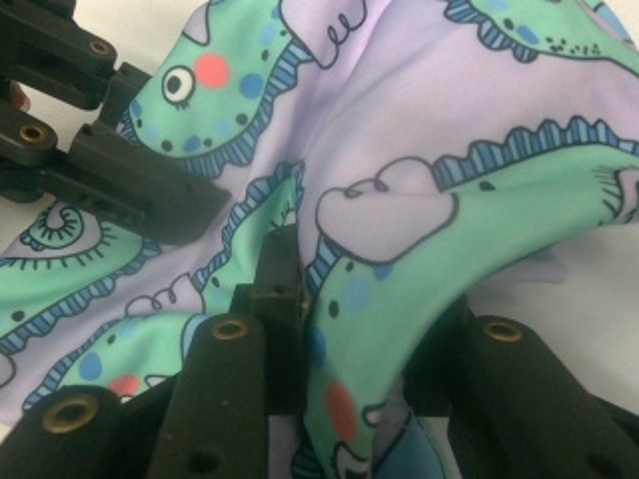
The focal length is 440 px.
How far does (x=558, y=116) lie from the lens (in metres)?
0.083

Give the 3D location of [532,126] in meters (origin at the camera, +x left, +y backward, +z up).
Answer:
(-0.040, -0.083, 0.021)

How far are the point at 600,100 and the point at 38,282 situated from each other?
12.1 centimetres

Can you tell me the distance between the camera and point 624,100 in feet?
0.274

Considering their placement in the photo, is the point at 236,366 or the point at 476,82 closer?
the point at 236,366

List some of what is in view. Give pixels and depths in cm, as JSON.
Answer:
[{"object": "cloth", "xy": [514, 180], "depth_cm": 7.9}]

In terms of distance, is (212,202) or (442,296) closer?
(442,296)

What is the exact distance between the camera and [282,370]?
75mm

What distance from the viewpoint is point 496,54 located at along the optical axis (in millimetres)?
88

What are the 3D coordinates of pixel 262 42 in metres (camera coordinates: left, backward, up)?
(0.014, -0.108, 0.049)

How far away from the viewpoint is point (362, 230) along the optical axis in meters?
0.076

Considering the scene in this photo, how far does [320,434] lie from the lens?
0.076 metres

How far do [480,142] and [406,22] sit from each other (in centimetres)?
3.4

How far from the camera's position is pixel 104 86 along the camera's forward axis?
0.126 metres

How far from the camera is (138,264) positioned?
0.316 feet

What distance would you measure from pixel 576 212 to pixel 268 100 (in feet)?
0.211

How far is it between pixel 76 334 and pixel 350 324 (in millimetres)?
65

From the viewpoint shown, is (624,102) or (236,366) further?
(624,102)
